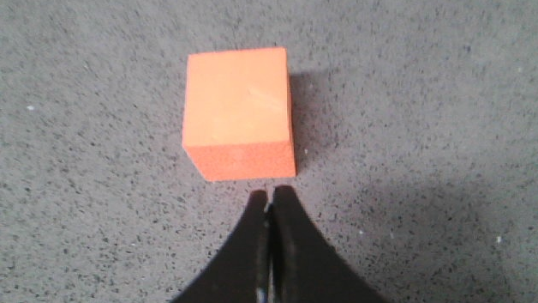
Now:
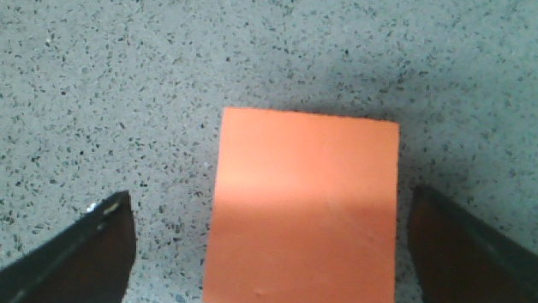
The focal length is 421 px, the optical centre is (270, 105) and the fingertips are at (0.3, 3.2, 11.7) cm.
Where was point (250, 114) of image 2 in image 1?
[204, 56]
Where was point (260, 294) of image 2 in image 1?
[215, 138]
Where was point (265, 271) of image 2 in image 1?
[216, 127]
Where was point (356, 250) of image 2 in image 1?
[266, 108]
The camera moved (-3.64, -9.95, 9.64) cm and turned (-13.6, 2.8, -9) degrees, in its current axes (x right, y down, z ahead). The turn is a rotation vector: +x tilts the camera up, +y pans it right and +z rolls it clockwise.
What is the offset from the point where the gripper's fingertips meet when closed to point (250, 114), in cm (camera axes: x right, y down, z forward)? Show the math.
In image 1: (204, 56)
Lens distortion: small
With the camera's turn undone = (204, 56) rotated by (13.6, -2.8, 9) degrees = (195, -63)
Shift in y = -63 - 114 = -177 px
Pixels from centre = -63 - 105 = -168 px
Depth = (focal length * move down - pixels from centre * move ahead) / shift = (421 * (-9.95) - (-168) * 9.64) / (-177) = (-4188.95 - (-1619.52)) / (-177) = -2569.43 / (-177) = 14.5 cm
Right of the camera = (x - centre x) * depth / focal length = (250 - 270) * 14.5 / 421 = -0.7 cm
Down from the camera = (y - centre y) * depth / focal length = (114 - 105) * 14.5 / 421 = 0.3 cm
From the fingertips = (right, down, depth) - fingertips = (-0.7, 0.3, 14.5) - (0.3, 3.2, 11.7) = (-1.0, -2.9, 2.8) cm
Between the fingers? no
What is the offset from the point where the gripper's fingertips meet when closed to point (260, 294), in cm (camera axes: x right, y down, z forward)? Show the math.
In image 1: (215, 138)
Lens distortion: small
With the camera's turn undone = (215, 138) rotated by (13.6, -2.8, 9) degrees = (196, 27)
Shift in y = 27 - 294 = -267 px
Pixels from centre = 27 - 105 = -78 px
Depth = (focal length * move down - pixels from centre * move ahead) / shift = (421 * (-9.95) - (-78) * 9.64) / (-267) = (-4188.95 - (-751.92)) / (-267) = -3437.03 / (-267) = 12.9 cm
Right of the camera = (x - centre x) * depth / focal length = (260 - 270) * 12.9 / 421 = -0.3 cm
Down from the camera = (y - centre y) * depth / focal length = (294 - 105) * 12.9 / 421 = 5.8 cm
From the fingertips = (right, down, depth) - fingertips = (-0.3, 5.8, 12.9) - (0.3, 3.2, 11.7) = (-0.6, 2.6, 1.2) cm
Between the fingers? no
